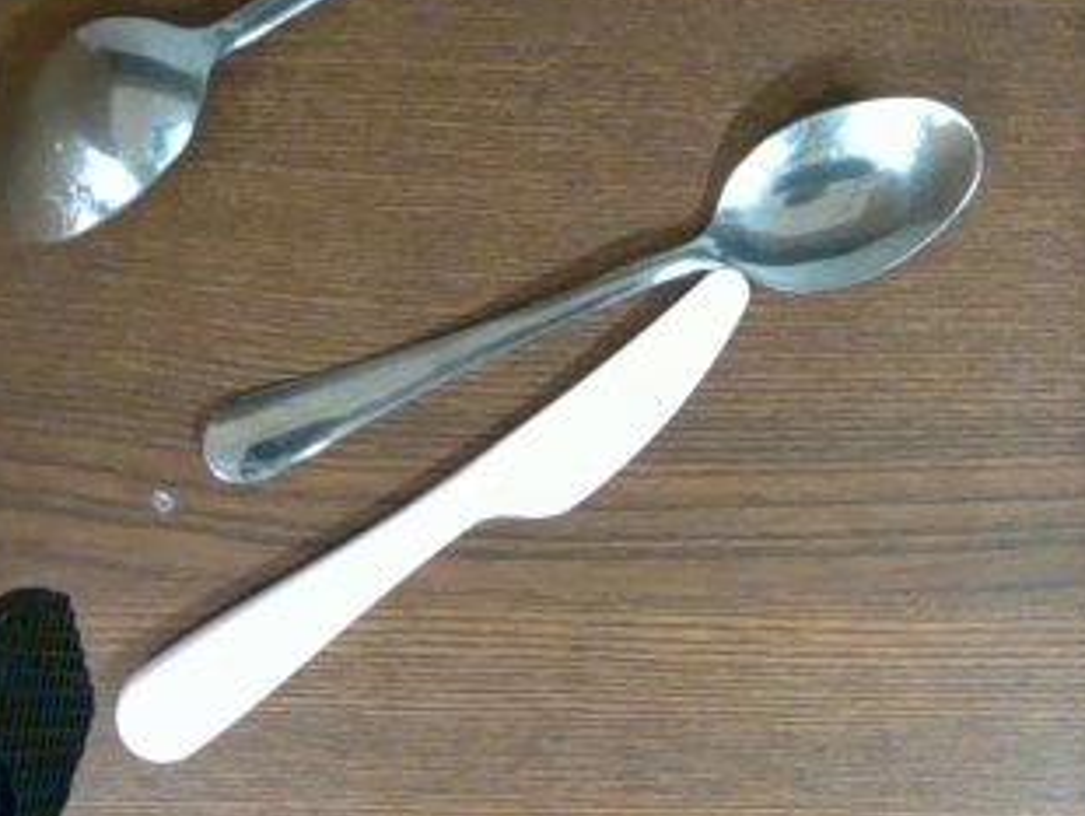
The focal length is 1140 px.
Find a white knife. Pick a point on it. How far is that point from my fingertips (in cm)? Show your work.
Where the fingertips would meet: at (617, 647), depth ≈ 9.5 cm
White knife: at (211, 677), depth ≈ 25.9 cm
Ahead = object depth - fingertip depth = 25.9 - 9.5 = 16.4 cm
Right of the fingertips ≈ -9.4 cm
Down from the fingertips ≈ 6.5 cm
Total distance = √(ahead² + right² + down²) = √(16.4² + (-9.4)² + 6.5²) = 20.0 cm
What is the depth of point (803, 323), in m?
0.278
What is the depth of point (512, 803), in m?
0.261
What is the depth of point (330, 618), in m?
0.262
